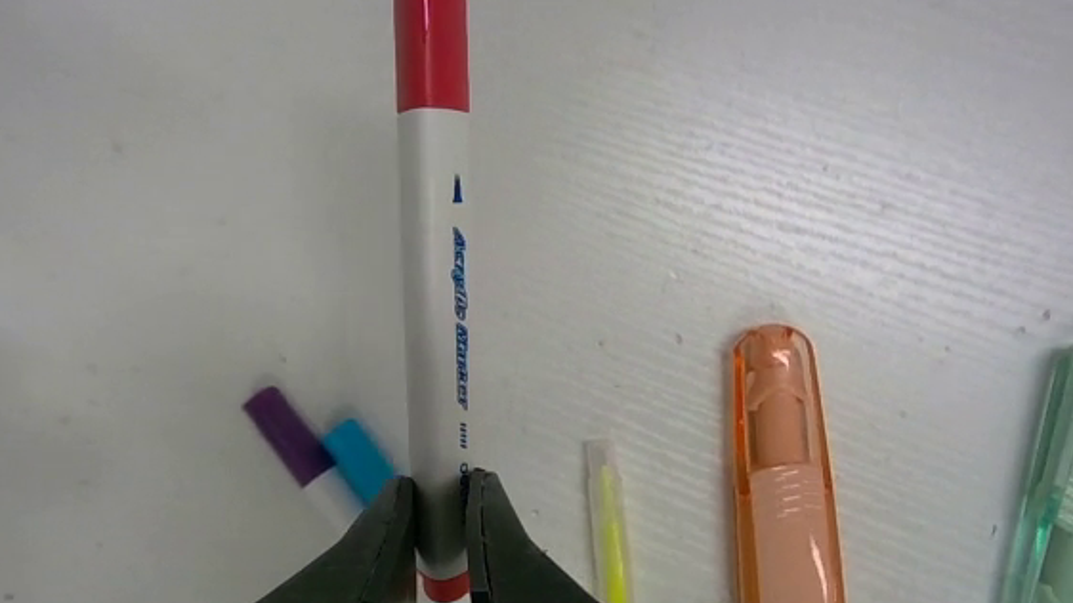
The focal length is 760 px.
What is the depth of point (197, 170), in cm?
22.1
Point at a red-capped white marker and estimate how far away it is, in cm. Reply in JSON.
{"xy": [438, 311], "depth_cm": 13.4}
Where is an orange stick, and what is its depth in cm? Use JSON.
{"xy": [789, 474], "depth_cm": 19.7}
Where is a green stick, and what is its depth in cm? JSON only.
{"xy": [1052, 502], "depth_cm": 19.4}
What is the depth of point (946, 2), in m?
0.193
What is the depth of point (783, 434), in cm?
19.7
